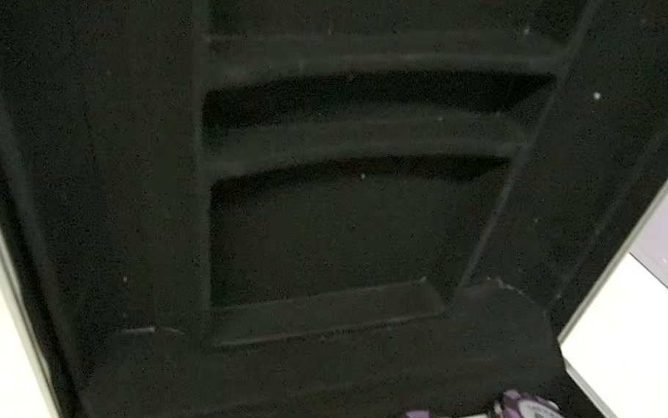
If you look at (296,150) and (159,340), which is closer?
(296,150)

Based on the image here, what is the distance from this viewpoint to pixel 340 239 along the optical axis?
0.595 ft

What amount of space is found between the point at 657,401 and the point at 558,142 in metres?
0.161

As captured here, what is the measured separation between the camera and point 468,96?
15.9 cm

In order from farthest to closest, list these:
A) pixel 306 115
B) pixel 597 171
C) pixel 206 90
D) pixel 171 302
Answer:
1. pixel 597 171
2. pixel 171 302
3. pixel 306 115
4. pixel 206 90

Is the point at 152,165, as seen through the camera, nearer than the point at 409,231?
Yes

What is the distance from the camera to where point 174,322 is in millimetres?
172

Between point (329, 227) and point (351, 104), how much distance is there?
0.046m

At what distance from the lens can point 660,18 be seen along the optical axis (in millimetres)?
162

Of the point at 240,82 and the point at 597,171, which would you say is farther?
the point at 597,171

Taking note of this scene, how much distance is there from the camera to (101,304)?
156 mm

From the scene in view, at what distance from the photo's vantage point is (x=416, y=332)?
0.662 feet

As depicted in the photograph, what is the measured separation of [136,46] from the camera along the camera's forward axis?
116 mm

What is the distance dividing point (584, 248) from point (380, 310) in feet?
0.258

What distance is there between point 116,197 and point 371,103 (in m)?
0.079

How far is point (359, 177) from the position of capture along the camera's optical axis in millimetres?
166

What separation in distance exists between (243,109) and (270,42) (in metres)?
0.018

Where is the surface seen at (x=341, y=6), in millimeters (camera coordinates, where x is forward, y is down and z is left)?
(130, -47, -1)

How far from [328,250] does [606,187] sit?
0.325ft

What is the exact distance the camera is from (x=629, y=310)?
1.057 ft

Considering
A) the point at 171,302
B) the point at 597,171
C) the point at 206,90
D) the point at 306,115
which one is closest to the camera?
the point at 206,90

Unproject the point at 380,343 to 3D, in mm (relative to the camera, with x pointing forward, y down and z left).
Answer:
(195, 50, -17)

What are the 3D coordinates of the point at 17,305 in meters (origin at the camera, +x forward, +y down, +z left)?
(0.117, 0.024, 0.083)
